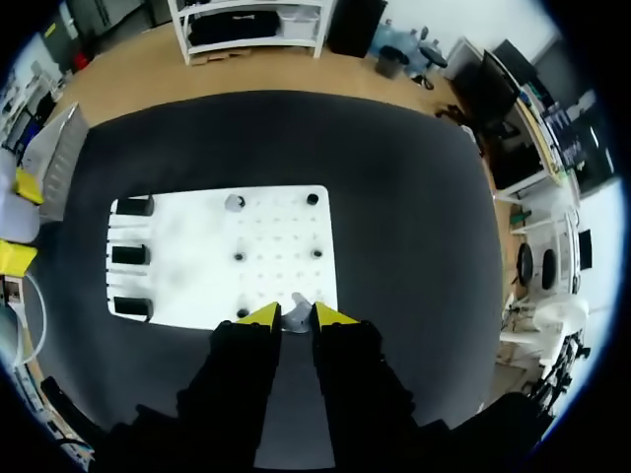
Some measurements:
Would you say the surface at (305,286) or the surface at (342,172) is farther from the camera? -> The surface at (342,172)
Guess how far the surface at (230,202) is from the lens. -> 21.8 cm
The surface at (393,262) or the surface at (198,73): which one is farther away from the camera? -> The surface at (198,73)
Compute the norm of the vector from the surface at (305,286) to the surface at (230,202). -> 12.1 cm
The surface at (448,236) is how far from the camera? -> 25.8 cm
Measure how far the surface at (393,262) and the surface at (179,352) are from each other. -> 28.3 cm
